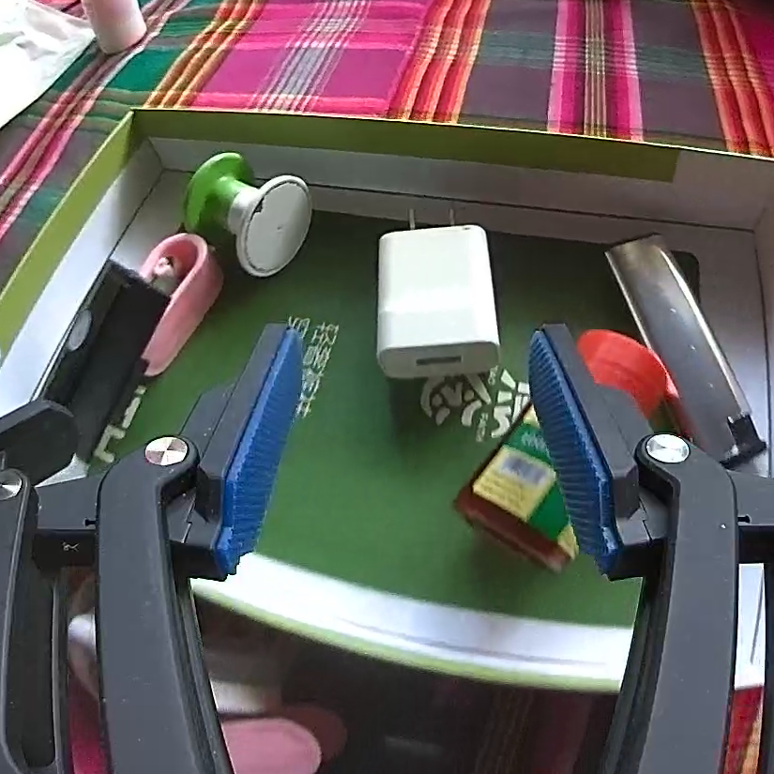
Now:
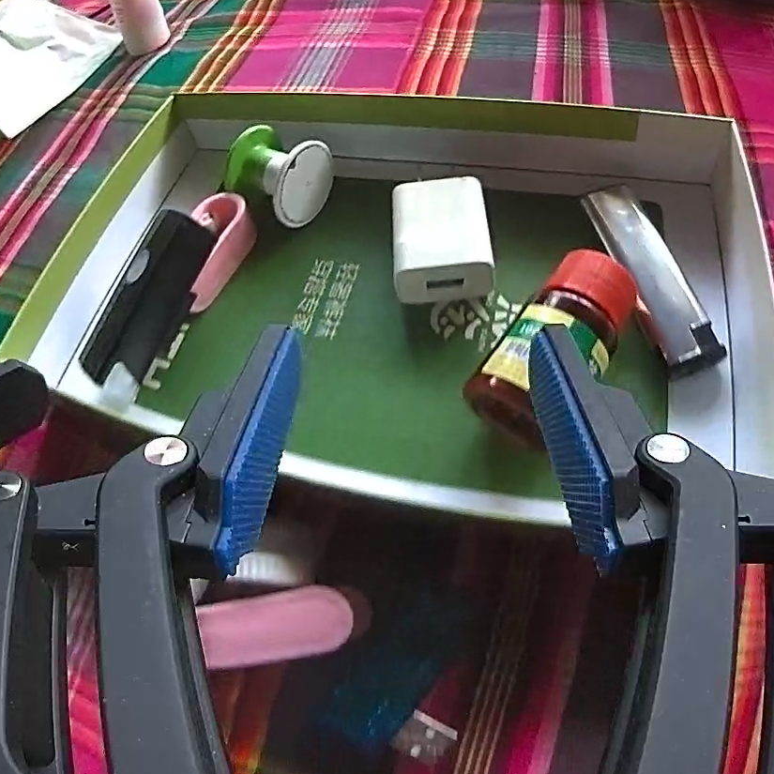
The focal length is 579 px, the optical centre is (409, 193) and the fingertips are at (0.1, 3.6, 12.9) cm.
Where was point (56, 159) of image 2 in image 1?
[18, 174]
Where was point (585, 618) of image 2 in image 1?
[577, 757]
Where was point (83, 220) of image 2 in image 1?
[37, 250]
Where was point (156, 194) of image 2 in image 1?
[115, 223]
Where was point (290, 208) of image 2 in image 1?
[257, 257]
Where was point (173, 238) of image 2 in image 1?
[115, 300]
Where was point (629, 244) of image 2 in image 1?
[658, 309]
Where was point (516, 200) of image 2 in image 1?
[527, 246]
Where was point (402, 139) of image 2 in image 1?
[395, 169]
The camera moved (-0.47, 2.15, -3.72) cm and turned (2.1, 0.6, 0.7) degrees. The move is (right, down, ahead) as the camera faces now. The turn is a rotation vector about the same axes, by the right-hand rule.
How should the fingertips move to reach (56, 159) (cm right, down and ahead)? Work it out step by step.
Match in image 1: (18, 174)
Lens distortion: too large to triangulate
Depth ≈ 28.9 cm
Right of the camera ≈ -20.4 cm
Down from the camera ≈ -2.0 cm
From the fingertips = (right, down, depth) − fingertips = (-20.4, -2.0, 28.9) − (0.1, 3.6, 12.9) = (-20.5, -5.6, 16.0) cm
Between the fingers? no
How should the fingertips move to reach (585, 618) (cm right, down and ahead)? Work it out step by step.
Match in image 1: (577, 757)
Lens distortion: too large to triangulate
Depth ≈ 11.9 cm
Right of the camera ≈ 4.7 cm
Down from the camera ≈ 11.4 cm
From the fingertips = (right, down, depth) − fingertips = (4.7, 11.4, 11.9) − (0.1, 3.6, 12.9) = (4.6, 7.8, -1.0) cm
Between the fingers? no
